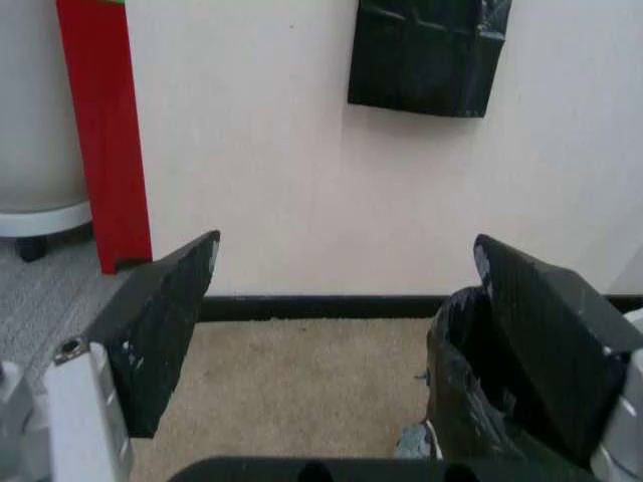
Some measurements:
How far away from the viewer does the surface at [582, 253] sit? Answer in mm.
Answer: 859 mm
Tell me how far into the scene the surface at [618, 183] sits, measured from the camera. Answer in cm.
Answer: 78.9 cm
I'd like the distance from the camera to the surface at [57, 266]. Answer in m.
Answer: 0.845 m
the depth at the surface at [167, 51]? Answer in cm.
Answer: 55.7 cm
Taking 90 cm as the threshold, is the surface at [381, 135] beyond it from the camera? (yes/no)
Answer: No
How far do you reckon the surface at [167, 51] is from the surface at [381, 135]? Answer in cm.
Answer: 41.6 cm
